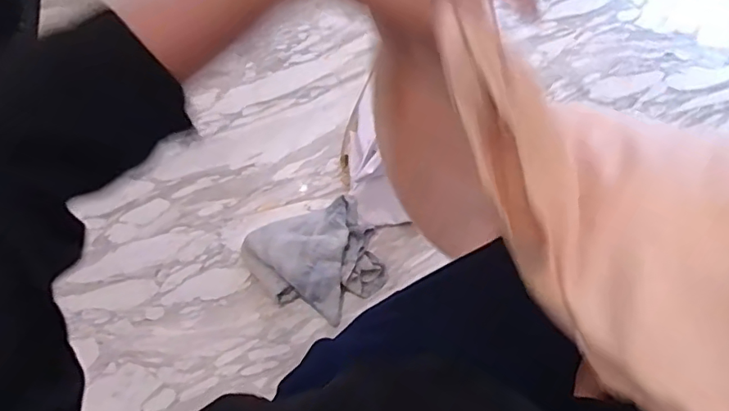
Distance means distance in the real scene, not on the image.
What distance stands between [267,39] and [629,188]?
4.191 feet

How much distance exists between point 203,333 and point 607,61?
3.964ft

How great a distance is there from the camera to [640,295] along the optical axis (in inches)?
15.89

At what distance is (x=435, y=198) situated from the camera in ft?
2.110

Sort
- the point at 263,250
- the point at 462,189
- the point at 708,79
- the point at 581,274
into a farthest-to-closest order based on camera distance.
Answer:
the point at 708,79 → the point at 263,250 → the point at 462,189 → the point at 581,274

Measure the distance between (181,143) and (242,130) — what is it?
15.5 centimetres

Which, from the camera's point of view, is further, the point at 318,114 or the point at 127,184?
the point at 318,114

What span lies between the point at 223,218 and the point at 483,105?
3.440 feet

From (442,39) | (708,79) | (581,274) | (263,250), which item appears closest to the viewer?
(442,39)

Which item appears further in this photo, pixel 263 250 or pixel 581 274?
pixel 263 250

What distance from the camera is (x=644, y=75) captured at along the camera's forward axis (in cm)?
141.6

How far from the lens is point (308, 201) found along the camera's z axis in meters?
1.332

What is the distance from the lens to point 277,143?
147.6 cm

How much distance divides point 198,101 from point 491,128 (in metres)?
1.220

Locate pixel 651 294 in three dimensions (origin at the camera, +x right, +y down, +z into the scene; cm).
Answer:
(21.4, 6.6, 40.0)

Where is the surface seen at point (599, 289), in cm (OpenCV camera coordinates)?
(18.5, 6.6, 42.3)

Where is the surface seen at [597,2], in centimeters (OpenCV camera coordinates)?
(65.0, -56.4, 154.4)

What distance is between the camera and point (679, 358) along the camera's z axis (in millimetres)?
368

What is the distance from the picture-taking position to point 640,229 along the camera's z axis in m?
0.434

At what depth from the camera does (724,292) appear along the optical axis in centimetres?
37.2

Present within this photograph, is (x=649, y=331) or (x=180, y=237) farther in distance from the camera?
(x=180, y=237)

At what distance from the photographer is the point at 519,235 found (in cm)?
43.0

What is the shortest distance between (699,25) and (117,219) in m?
1.571
